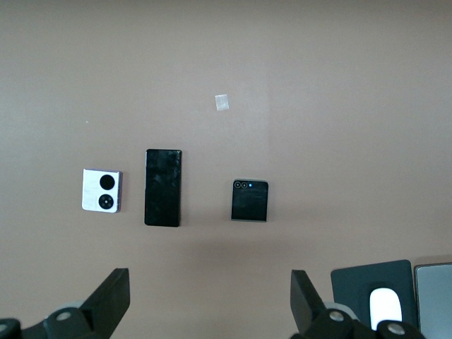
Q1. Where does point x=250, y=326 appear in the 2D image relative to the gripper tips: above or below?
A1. below

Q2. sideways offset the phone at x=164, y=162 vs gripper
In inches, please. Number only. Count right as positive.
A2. -4.7

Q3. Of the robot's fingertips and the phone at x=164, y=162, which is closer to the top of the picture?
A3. the phone at x=164, y=162

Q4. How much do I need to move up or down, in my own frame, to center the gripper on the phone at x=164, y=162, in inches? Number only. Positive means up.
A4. 1.9

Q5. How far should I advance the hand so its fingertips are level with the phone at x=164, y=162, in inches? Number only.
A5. 15.4

